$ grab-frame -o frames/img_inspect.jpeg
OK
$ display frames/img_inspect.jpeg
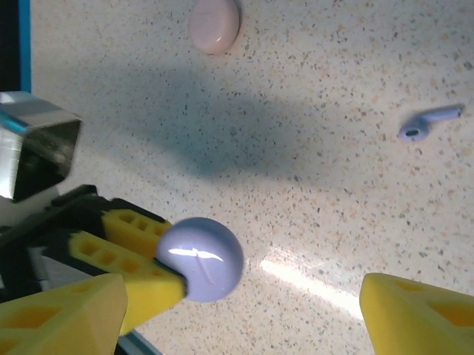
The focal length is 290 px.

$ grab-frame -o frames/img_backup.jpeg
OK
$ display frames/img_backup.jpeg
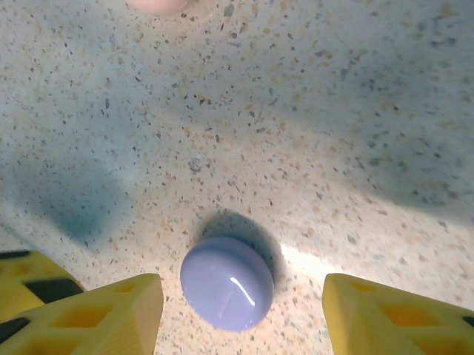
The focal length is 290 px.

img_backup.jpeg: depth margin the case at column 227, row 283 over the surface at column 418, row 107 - 34 millimetres
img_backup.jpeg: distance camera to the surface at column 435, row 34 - 94 millimetres
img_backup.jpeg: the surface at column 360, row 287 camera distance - 78 millimetres
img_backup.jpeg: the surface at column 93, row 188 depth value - 187 millimetres
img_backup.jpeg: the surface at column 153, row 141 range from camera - 156 millimetres
